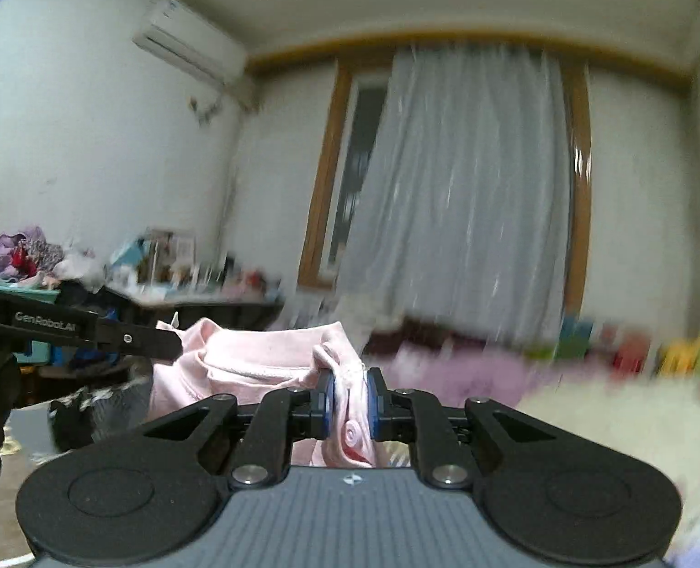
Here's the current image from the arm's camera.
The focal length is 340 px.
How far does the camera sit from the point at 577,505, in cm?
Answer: 3.8 centimetres
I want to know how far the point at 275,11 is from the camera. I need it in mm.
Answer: 1571 millimetres
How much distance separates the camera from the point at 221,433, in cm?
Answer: 7.1 centimetres
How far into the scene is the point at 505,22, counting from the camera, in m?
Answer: 1.332 metres
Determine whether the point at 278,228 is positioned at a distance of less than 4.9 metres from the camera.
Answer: yes
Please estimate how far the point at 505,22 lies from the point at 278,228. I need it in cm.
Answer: 186.7 centimetres
